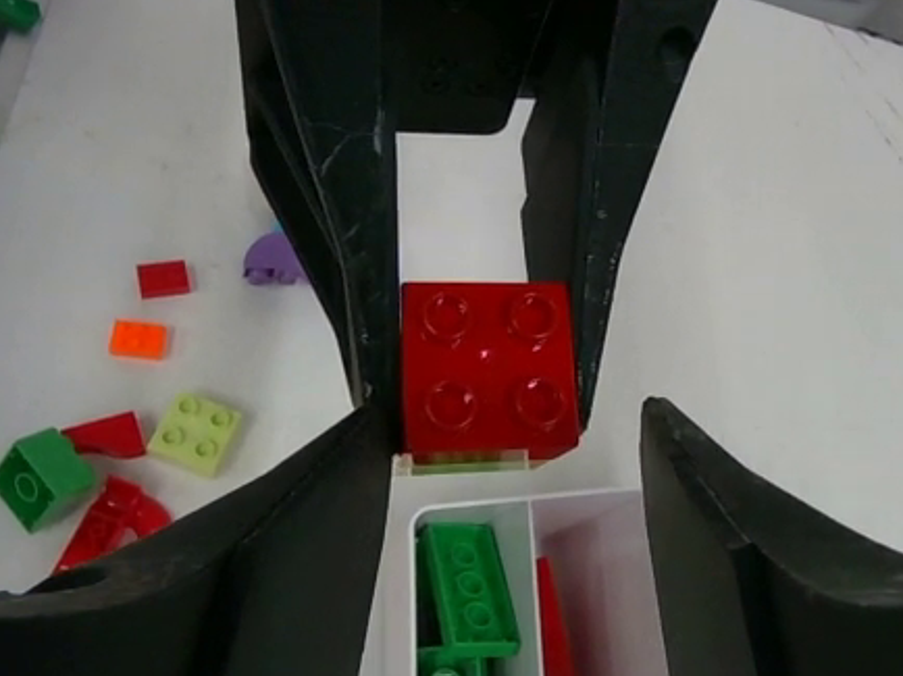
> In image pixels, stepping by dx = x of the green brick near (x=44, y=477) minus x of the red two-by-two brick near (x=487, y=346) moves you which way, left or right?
left
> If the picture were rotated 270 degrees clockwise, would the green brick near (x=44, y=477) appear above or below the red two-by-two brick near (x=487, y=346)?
below
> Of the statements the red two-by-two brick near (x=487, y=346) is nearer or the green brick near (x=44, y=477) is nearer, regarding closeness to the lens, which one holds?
the red two-by-two brick is nearer
